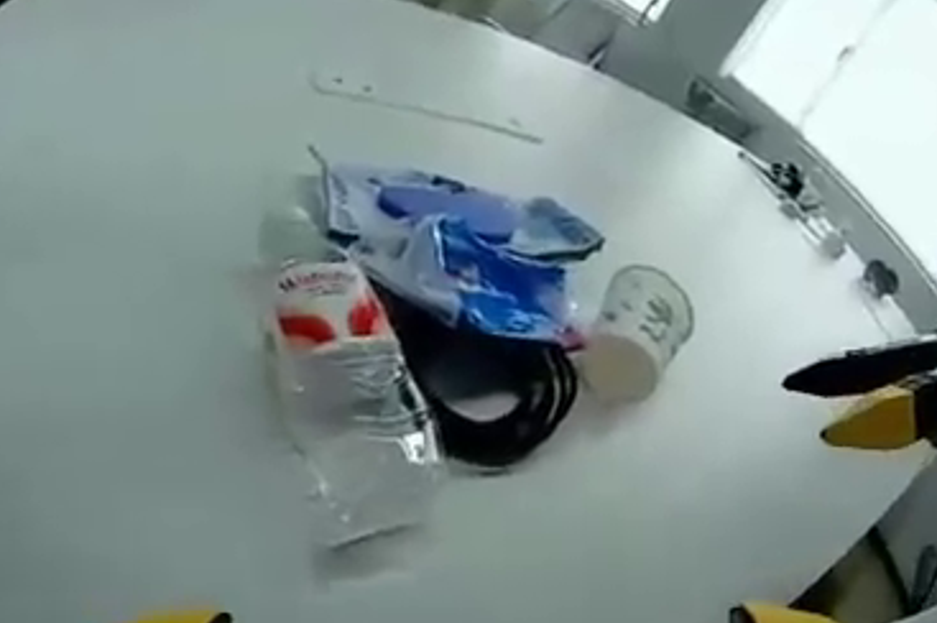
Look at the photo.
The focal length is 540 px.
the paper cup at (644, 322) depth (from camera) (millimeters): 330
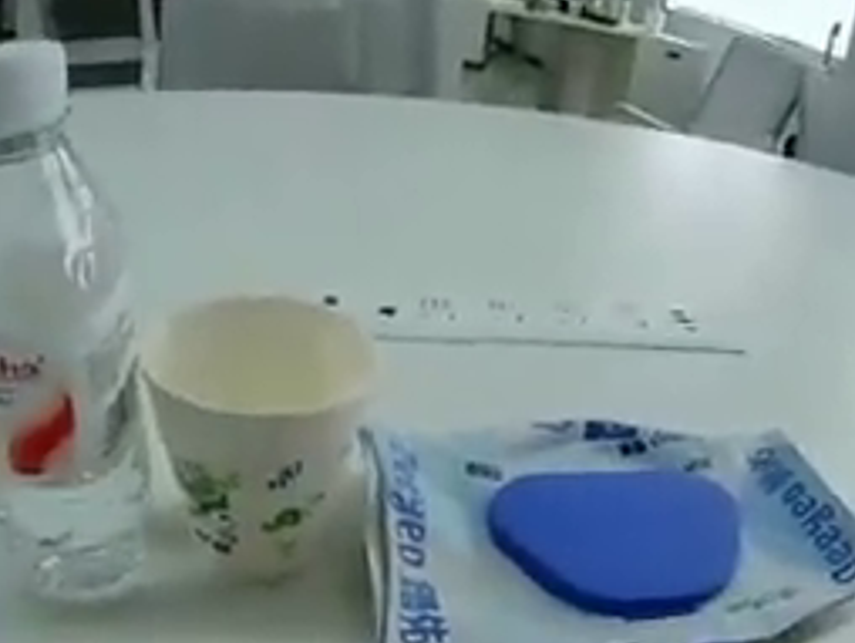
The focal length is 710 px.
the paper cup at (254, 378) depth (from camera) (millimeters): 224
